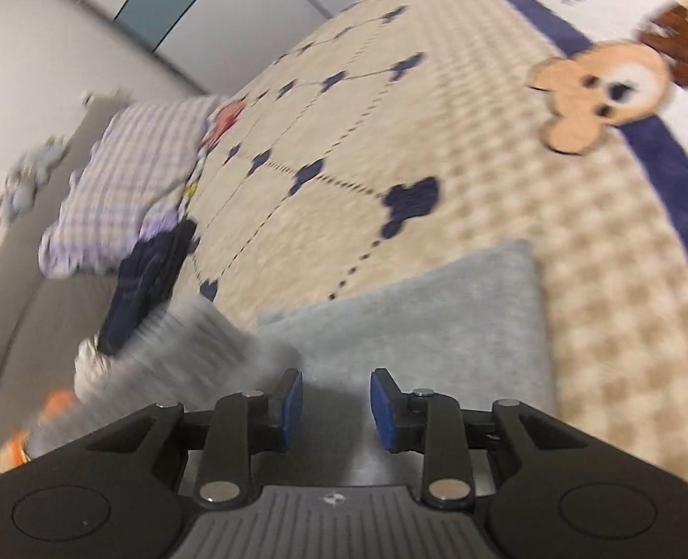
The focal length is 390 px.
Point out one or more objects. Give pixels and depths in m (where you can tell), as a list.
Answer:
- checked pillow (130,179): 0.877 m
- folded dark navy garment (151,274): 0.601 m
- blurred cuffs (182,347)
- sweatpants (418,315): 0.214 m

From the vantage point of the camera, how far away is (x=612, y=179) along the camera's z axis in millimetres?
191

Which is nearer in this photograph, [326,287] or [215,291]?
[326,287]

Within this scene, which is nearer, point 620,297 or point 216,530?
point 216,530

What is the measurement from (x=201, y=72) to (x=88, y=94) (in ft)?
2.032

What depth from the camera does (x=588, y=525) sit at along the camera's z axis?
0.042 m

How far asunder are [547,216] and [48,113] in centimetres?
169.0

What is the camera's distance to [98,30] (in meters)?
1.382

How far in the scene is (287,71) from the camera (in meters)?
0.954

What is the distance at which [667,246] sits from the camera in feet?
0.490

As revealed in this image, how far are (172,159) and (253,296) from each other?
2.401 feet

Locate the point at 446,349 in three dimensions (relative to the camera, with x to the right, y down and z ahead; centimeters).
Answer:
(5.6, 3.8, 20.3)

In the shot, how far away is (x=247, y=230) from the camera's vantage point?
0.513 meters

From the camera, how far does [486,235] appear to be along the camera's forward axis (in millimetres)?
244

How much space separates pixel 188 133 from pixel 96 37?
3.817 feet

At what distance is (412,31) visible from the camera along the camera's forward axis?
21.28 inches

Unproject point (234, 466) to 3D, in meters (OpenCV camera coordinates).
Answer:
(-0.019, 0.033, 0.062)

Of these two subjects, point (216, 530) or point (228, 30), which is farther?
point (228, 30)
